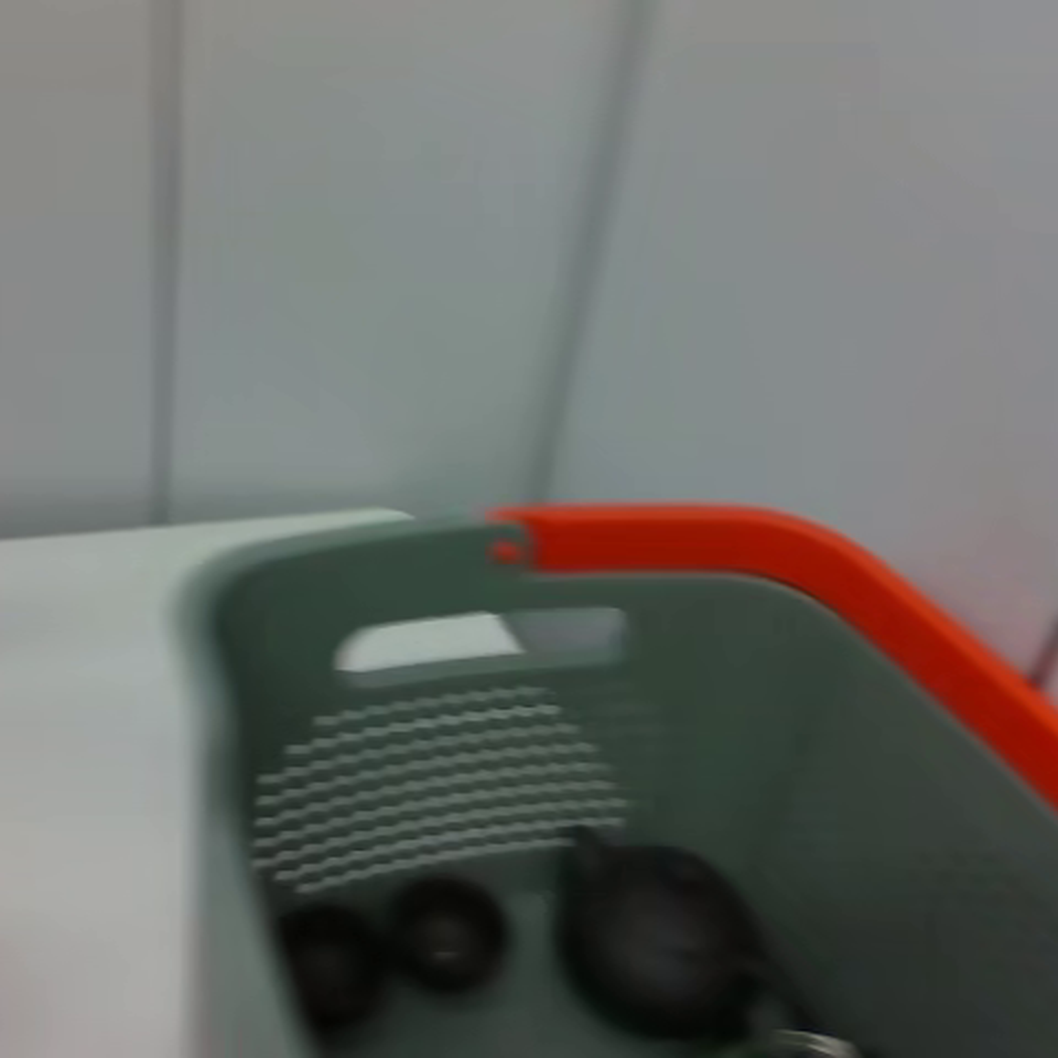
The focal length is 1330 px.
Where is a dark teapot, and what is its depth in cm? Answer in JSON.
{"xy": [662, 948], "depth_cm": 49.2}
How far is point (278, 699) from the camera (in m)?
0.445
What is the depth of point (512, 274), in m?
0.730
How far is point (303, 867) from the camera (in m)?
0.505
